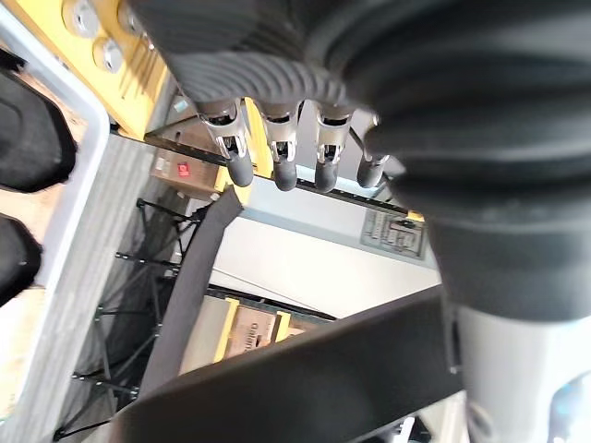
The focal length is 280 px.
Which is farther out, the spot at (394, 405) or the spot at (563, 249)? spot at (394, 405)
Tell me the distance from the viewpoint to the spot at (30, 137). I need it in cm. 32
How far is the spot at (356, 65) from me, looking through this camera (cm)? 6
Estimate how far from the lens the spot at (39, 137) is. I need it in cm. 34
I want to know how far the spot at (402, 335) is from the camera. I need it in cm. 11
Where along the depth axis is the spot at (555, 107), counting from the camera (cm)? 4
